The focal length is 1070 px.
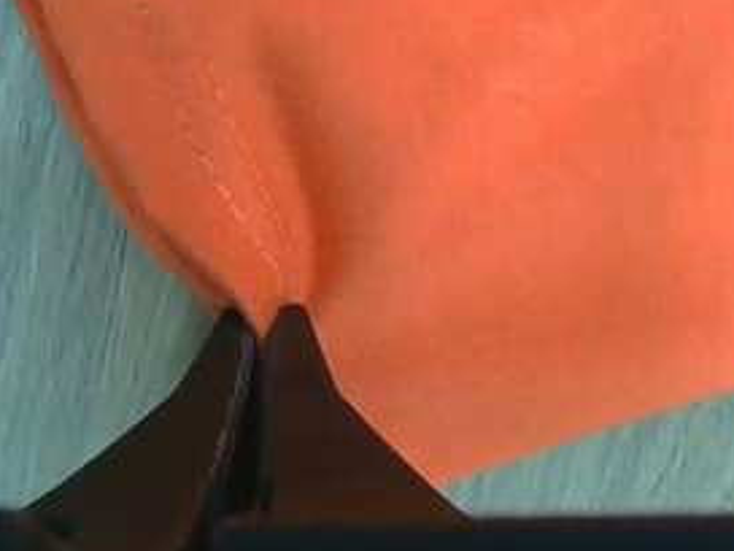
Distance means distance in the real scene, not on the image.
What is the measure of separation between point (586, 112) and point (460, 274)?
3.0 centimetres

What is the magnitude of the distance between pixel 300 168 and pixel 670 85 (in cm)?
5.5

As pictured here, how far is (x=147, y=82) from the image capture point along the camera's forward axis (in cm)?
14.3

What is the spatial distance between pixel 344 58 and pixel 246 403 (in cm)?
5.6

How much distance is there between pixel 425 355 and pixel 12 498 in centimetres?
6.7

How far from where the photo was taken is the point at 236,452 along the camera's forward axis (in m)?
0.10

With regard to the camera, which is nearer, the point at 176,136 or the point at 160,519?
the point at 160,519

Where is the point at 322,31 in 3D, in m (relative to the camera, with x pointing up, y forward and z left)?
(0.033, 0.143, 0.006)

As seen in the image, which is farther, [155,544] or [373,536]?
[155,544]

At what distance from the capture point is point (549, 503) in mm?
178

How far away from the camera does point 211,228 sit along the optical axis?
14.9cm

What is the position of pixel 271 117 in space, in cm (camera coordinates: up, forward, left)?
(2.2, 14.6, 1.3)

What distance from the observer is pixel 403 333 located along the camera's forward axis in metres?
0.16

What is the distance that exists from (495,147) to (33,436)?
0.267 ft

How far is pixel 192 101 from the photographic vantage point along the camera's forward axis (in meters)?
0.14

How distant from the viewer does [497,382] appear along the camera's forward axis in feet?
0.54

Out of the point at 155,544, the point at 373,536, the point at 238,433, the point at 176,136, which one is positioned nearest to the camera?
the point at 373,536

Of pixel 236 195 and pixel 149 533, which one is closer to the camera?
pixel 149 533

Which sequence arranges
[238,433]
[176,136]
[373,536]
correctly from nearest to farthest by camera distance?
[373,536], [238,433], [176,136]

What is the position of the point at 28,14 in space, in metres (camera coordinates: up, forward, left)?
(0.035, 0.140, 0.046)

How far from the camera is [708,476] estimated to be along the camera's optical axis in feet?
0.59

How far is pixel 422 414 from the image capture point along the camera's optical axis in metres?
0.16
